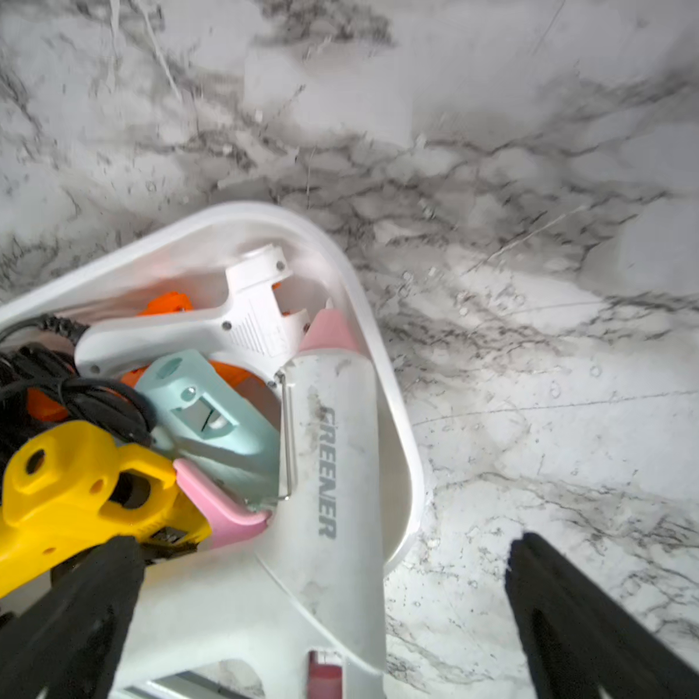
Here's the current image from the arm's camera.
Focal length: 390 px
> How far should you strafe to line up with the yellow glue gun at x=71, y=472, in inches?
Roughly 3.5 inches to the left for the yellow glue gun at x=71, y=472.
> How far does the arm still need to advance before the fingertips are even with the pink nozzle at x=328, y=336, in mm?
Around 86 millimeters to go.
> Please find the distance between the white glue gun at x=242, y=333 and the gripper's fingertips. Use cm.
About 11.3 centimeters.
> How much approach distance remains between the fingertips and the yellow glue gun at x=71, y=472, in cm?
Looks like 3.9 centimeters.
